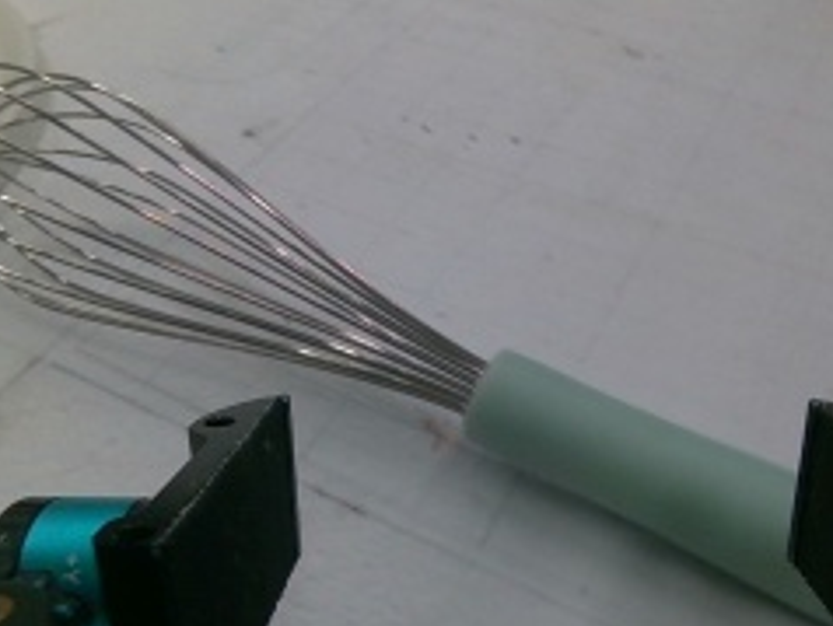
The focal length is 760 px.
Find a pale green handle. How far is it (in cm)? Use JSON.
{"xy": [666, 477], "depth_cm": 15.3}
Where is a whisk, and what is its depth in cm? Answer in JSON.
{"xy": [110, 222], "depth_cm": 22.4}
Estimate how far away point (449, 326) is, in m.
0.202
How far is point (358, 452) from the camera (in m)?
0.178
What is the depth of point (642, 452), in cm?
15.5
